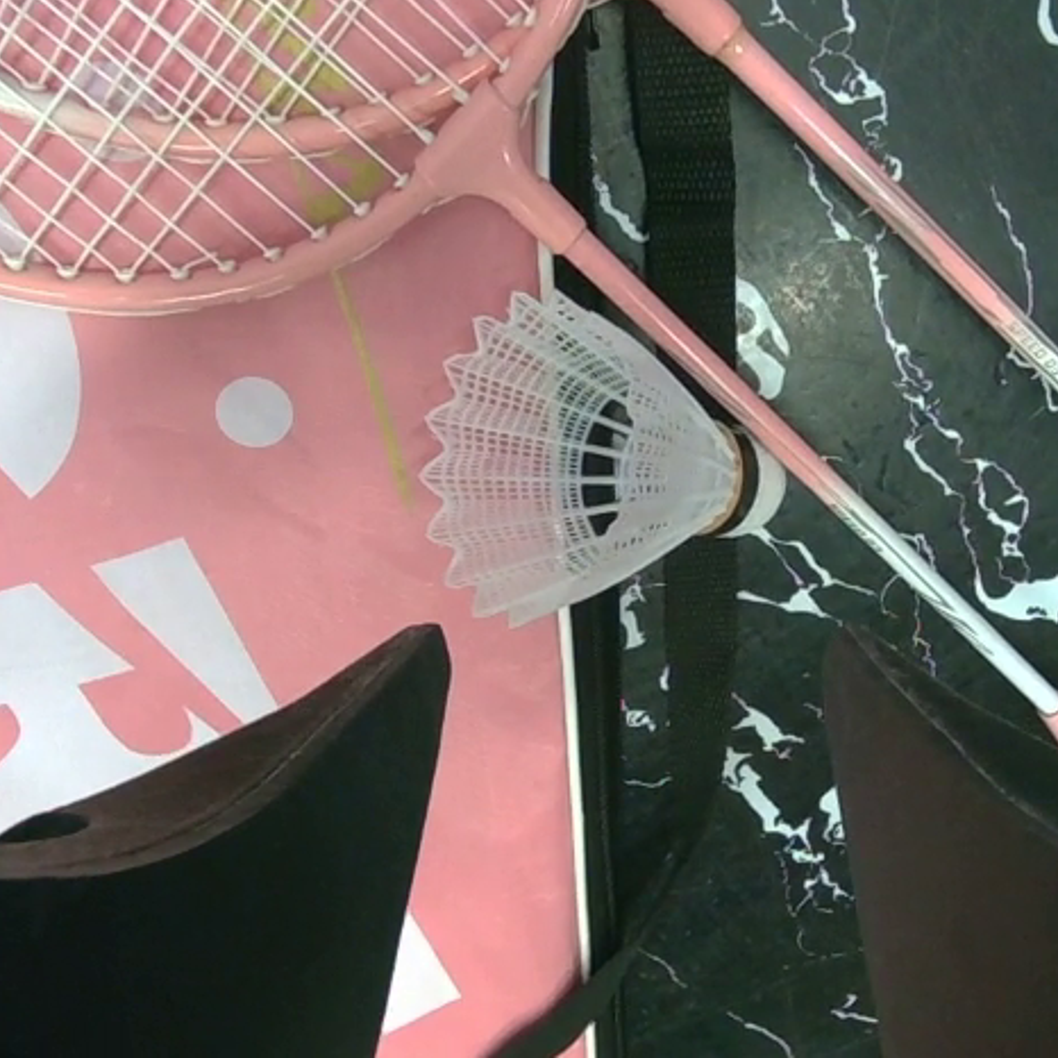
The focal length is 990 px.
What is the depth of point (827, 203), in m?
0.222
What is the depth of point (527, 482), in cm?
22.0
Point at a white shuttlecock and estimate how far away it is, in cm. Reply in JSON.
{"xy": [591, 468], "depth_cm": 21.9}
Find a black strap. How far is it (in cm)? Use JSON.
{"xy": [679, 82], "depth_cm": 19.8}
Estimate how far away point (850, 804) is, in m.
0.127
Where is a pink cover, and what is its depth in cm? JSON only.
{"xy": [51, 525], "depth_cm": 21.4}
